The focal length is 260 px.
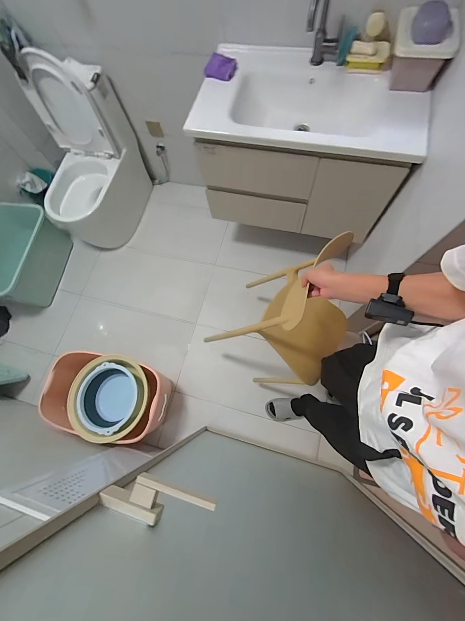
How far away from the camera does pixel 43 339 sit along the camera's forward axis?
1.517 m

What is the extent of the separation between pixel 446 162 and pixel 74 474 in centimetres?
144.5

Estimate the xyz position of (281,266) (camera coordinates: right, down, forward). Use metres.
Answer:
(0.285, -0.256, 1.510)

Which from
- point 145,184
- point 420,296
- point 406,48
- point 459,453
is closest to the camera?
point 459,453

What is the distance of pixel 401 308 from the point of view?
0.442 meters

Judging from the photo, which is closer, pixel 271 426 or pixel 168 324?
pixel 271 426

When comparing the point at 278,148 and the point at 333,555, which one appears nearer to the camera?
the point at 333,555

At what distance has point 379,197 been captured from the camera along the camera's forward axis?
0.961 metres

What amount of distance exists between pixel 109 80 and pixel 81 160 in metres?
0.415

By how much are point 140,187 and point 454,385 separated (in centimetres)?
176.3

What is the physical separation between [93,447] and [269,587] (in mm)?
887

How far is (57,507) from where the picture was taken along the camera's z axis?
605 mm

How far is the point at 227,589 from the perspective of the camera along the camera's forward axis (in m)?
0.390

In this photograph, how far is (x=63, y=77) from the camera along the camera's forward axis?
1064 mm

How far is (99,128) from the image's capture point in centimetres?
122.7

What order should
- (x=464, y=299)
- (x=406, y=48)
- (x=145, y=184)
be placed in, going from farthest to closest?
(x=145, y=184) → (x=406, y=48) → (x=464, y=299)

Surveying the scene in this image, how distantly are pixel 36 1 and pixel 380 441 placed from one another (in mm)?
1798

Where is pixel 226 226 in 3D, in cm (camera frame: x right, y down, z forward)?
(-4.0, -51.4, 158.5)

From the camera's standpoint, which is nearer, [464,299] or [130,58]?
[464,299]

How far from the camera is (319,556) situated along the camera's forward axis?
460 millimetres

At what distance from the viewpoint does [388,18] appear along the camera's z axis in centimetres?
83.4

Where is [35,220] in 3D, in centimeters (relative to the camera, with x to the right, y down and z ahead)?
(-111.6, -50.9, 146.9)

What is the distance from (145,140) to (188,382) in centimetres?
137.7
